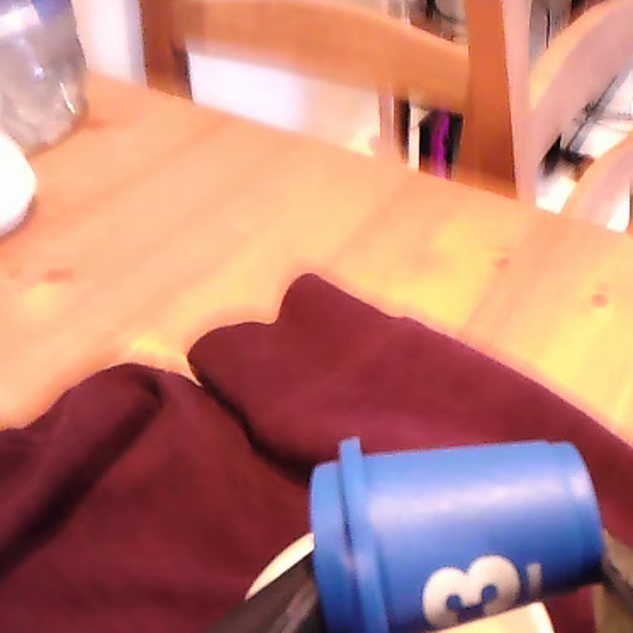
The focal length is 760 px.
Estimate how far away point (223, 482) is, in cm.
31.2
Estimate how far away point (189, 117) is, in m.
0.55
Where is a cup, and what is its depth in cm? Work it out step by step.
Pixel: (433, 538)
Edge pixels: (314, 552), (603, 552)
Size in the image = 603 - 314 = 289 px
True size ~ 4.5 cm
Depth = focal length * true size / size in the image = 760 * 4.5 / 289 = 11.8 cm
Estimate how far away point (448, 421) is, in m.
0.34
